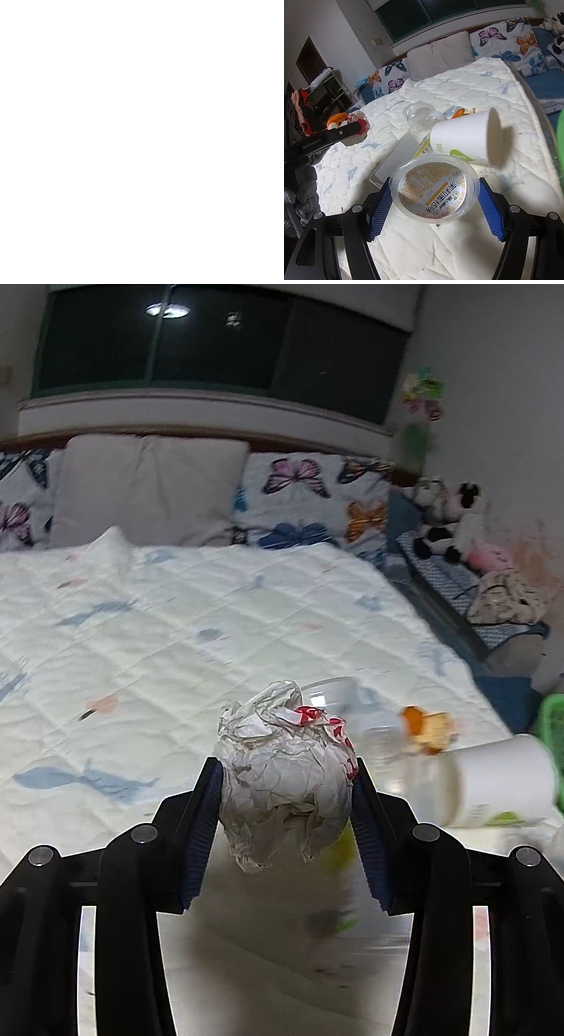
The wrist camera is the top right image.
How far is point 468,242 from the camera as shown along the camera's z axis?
4.66 inches

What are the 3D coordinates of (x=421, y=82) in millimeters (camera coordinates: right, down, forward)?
(-12, -248, 585)

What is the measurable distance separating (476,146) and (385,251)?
180mm

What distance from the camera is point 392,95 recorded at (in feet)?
2.13

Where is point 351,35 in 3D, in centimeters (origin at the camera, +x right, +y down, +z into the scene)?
(-90.8, -126.0, 124.9)

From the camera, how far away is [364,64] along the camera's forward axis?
5.036ft

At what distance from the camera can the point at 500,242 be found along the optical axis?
0.332 feet

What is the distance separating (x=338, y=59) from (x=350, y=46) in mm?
306

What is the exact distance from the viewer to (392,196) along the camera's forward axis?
0.372 ft

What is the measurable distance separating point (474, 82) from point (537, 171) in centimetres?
31.0

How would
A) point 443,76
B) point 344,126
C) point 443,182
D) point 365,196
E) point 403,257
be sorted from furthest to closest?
point 443,76 > point 365,196 > point 344,126 > point 403,257 > point 443,182

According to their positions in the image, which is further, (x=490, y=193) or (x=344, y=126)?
(x=344, y=126)

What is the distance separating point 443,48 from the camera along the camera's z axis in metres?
0.99

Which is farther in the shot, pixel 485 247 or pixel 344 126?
pixel 344 126

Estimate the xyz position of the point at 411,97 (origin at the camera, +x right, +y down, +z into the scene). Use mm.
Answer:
(-45, -148, 493)

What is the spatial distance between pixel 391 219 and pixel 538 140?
0.781 ft

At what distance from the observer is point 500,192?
14.0 centimetres

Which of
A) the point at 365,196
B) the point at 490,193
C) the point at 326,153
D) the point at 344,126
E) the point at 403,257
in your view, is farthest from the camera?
the point at 326,153

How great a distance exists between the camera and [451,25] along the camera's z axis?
1403 mm

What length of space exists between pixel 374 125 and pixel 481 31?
1.02m

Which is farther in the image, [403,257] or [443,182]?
[403,257]

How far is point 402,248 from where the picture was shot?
0.474 ft

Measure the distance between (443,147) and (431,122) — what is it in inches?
3.74
